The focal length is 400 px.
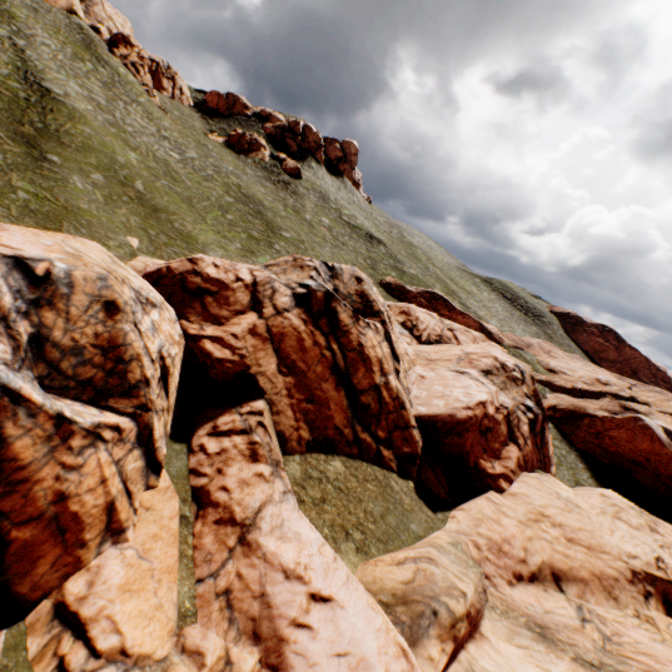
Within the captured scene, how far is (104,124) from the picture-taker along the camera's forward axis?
1340 inches

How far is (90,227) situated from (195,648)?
22461 millimetres

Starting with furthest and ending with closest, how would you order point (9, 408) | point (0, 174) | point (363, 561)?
1. point (0, 174)
2. point (363, 561)
3. point (9, 408)

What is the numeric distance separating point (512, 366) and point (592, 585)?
46.7 ft

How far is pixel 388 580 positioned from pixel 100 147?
34.7 metres

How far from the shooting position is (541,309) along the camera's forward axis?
79.2 metres

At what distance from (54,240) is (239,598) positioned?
42.2 feet

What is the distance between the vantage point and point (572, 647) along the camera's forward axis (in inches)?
628

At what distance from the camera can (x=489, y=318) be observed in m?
60.5

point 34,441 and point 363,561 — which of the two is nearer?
point 34,441

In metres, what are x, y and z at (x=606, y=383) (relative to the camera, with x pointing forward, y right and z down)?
(49.58, 32.53, 5.65)

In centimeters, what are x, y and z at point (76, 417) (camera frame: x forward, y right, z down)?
(1080, -712, 222)

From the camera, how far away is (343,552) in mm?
15894

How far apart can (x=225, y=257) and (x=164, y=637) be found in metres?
25.0

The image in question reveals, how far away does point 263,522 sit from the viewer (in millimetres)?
13941

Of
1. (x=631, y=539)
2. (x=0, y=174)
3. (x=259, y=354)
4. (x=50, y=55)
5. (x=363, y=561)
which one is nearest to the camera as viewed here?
(x=363, y=561)

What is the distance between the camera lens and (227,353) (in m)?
17.8

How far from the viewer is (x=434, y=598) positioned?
44.9 ft

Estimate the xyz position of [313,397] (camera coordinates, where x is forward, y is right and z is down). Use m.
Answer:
(19.90, -1.14, 3.01)

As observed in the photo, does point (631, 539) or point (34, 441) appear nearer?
point (34, 441)

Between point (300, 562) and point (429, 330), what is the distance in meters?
27.6

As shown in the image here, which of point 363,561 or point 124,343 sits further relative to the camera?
point 363,561

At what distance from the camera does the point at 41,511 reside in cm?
954
